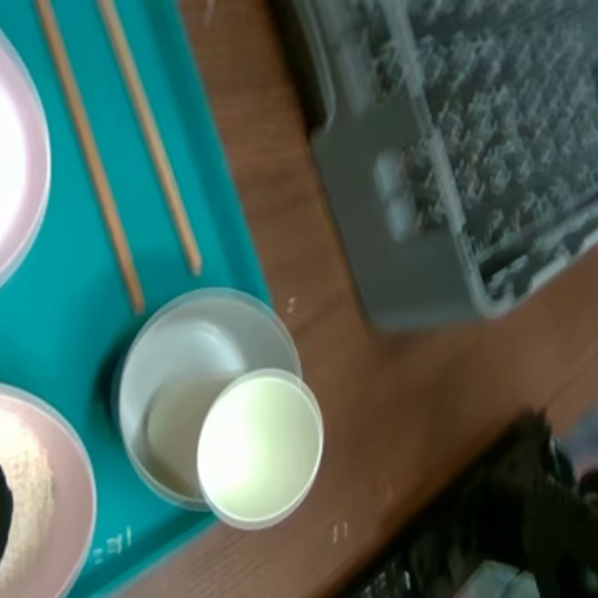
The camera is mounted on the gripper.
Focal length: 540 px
Would turning the camera right swing it toward or away from the teal plastic tray located at (37, 341)?
Answer:
away from
If the hand sits mid-frame, which side of it, left or right, has less room to spare because of the teal plastic tray located at (37, 341)?
Answer:
left
